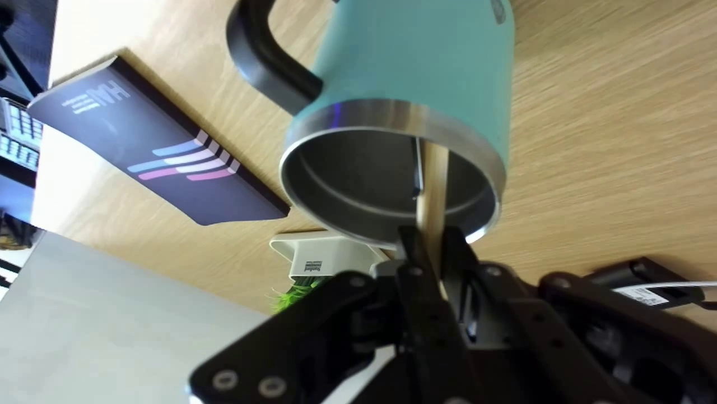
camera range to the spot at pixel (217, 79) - 297 millimeters.
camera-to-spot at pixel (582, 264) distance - 426 millimeters.
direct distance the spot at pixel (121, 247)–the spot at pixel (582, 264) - 701 millimeters.
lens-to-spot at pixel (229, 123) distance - 339 millimeters.
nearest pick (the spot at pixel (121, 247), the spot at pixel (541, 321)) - The spot at pixel (541, 321).
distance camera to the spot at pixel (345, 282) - 118 millimeters.
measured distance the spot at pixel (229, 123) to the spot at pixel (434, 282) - 268 millimeters.
